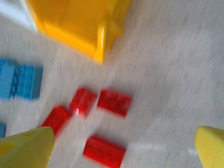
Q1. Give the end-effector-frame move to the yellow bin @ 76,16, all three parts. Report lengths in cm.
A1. 7.9 to the left; 5.6 up; 20.0 forward

